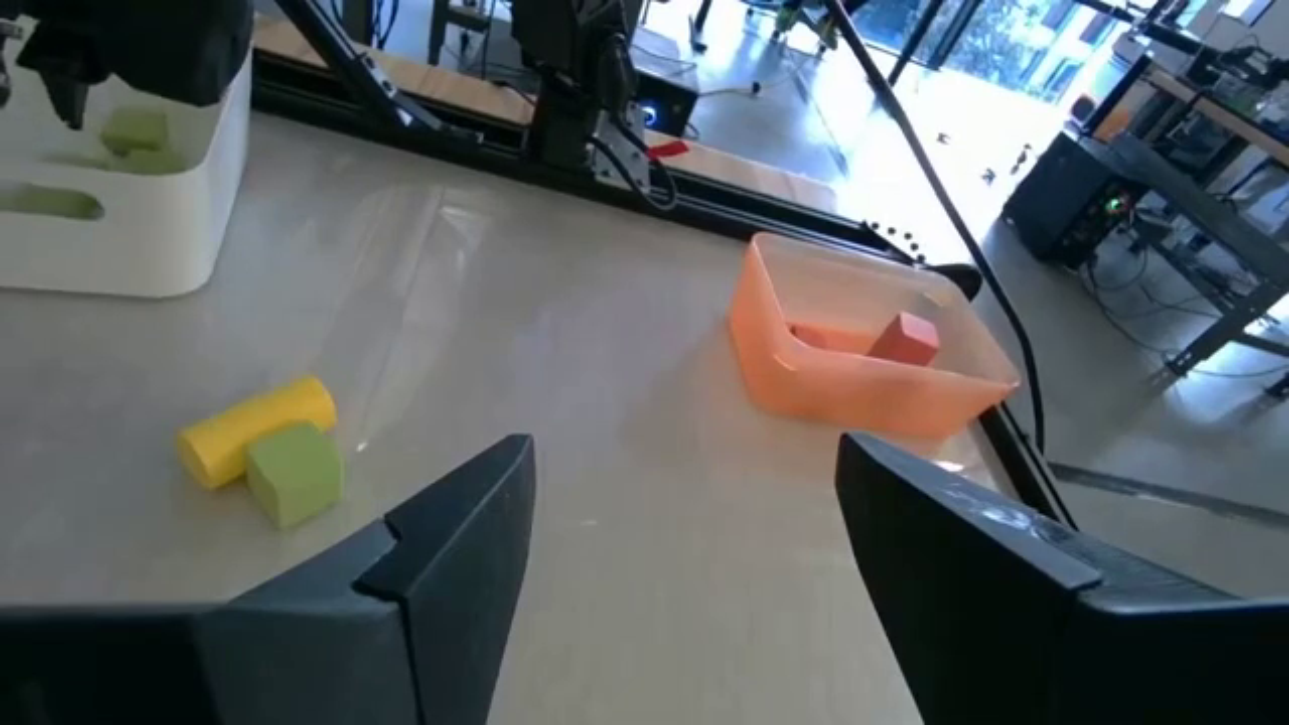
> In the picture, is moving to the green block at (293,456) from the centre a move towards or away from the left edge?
Towards.
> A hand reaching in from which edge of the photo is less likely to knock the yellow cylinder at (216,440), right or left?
Right.
